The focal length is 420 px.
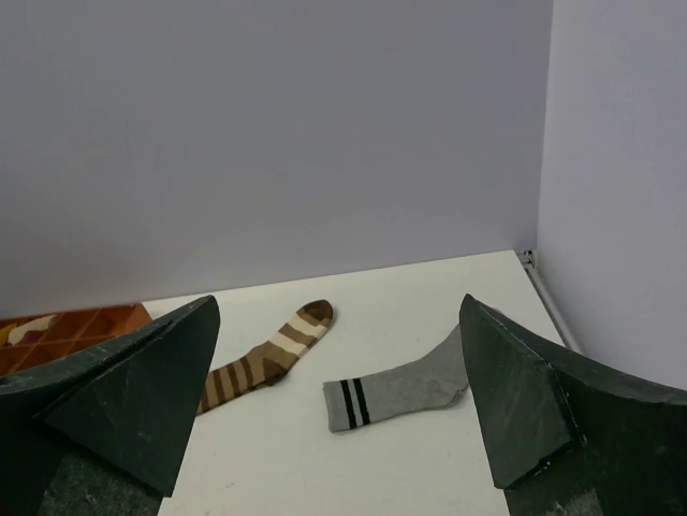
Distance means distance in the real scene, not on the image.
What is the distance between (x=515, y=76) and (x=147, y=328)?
67.1 centimetres

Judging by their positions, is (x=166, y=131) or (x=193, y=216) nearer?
(x=166, y=131)

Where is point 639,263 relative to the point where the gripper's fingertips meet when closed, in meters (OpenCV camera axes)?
(0.321, -0.010, 0.311)

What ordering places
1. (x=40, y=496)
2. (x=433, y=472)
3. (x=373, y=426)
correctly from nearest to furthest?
(x=40, y=496) → (x=433, y=472) → (x=373, y=426)

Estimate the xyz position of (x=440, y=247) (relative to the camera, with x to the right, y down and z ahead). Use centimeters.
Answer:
(17.2, -1.6, 82.3)

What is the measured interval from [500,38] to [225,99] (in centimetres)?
42.1

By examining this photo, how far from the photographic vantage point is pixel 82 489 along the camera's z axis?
0.078 meters

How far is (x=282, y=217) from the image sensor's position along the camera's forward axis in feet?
2.580

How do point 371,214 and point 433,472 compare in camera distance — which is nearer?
point 433,472

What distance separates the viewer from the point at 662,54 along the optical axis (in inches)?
14.80

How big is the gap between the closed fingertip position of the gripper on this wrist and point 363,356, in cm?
54.4

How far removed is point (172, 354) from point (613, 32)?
0.537 meters

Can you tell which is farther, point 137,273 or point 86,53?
point 137,273

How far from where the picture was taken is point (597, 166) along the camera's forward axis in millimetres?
522

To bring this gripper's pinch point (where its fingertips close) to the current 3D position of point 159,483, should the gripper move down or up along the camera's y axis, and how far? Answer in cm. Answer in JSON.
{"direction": "down", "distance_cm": 3.9}

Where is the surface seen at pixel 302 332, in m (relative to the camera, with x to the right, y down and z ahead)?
(-0.087, 0.133, 0.731)

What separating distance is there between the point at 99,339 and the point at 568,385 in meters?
0.871

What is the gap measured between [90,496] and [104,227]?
2.763 feet

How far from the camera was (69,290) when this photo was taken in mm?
897

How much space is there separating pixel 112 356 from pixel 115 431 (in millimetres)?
16

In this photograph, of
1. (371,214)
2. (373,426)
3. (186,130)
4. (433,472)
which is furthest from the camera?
(371,214)

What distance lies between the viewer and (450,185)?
74.4 cm

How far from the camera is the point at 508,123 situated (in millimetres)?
677

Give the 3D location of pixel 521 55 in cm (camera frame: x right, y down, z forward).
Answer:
(24.9, -29.5, 61.7)

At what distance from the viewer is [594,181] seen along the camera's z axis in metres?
0.537

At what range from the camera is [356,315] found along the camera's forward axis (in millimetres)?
753

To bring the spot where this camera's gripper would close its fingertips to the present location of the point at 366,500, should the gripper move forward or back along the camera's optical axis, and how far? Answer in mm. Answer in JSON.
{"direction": "forward", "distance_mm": 345}
